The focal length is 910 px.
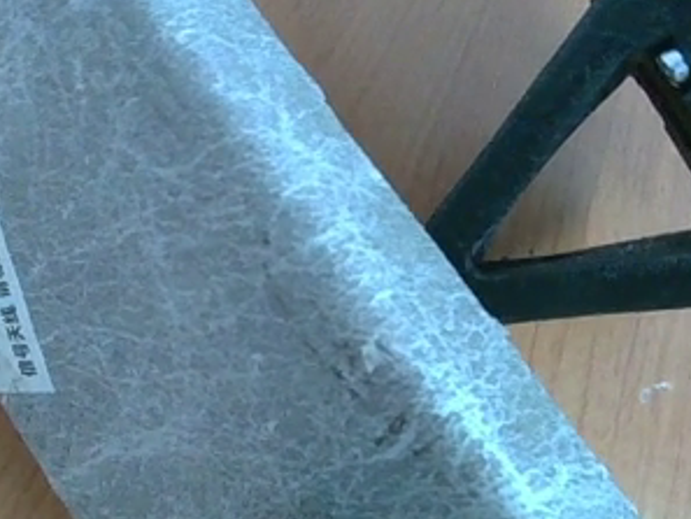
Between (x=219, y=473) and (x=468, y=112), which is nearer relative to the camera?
(x=219, y=473)

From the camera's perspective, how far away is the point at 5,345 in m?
0.117

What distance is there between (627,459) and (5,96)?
0.149 meters

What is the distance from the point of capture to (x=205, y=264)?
0.301 feet

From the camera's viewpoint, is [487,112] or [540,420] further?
[487,112]

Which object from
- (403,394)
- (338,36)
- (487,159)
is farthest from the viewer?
(338,36)

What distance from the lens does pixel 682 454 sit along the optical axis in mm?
204

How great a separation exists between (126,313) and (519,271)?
0.091 meters

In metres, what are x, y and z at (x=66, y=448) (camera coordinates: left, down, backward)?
(0.036, 0.025, -0.116)

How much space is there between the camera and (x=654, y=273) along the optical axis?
161mm

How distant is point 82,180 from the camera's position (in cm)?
9.8

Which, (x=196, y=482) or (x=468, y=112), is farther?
(x=468, y=112)

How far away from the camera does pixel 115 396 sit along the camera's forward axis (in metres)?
0.106

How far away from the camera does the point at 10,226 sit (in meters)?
0.108

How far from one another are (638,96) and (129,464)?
187 mm

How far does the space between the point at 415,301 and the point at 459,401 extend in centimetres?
1.0

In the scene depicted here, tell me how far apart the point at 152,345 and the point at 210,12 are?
3.6 centimetres

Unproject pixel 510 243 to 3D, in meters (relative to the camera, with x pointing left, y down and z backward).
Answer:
(-0.036, -0.004, -0.208)

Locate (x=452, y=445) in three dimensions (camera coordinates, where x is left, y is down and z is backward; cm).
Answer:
(-1.0, 1.7, -8.5)

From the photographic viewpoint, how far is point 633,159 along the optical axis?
238 mm

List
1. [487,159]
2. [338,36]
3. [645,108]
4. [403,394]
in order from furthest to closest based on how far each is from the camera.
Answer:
1. [645,108]
2. [338,36]
3. [487,159]
4. [403,394]

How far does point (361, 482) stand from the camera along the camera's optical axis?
0.288ft
